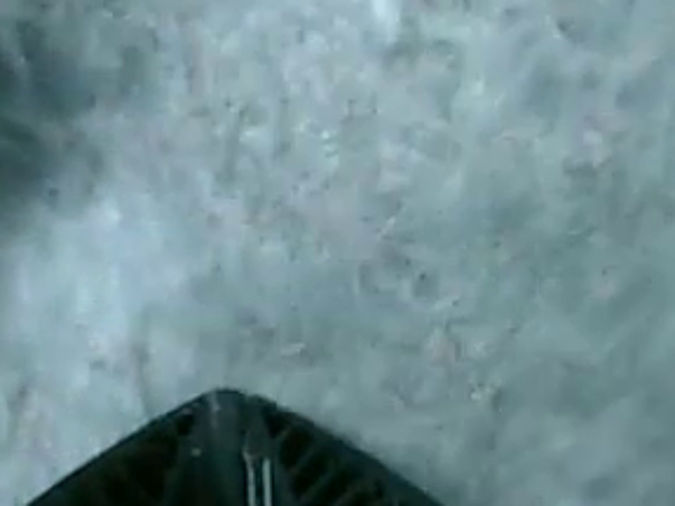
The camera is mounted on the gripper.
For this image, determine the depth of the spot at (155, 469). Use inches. 4.4 in
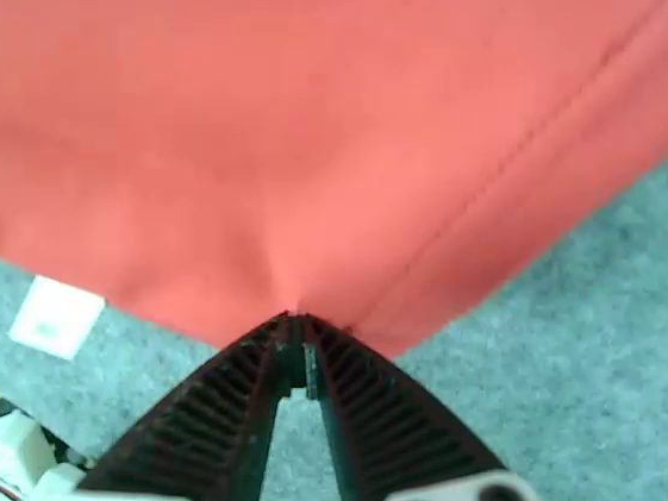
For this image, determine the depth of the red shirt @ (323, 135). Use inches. 5.0 in
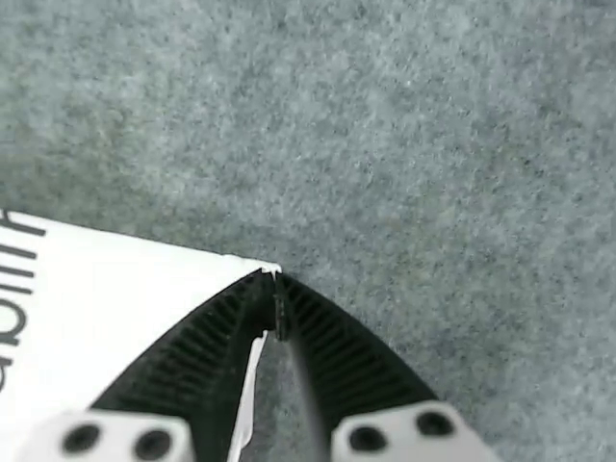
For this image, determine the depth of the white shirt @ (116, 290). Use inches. 5.5 in
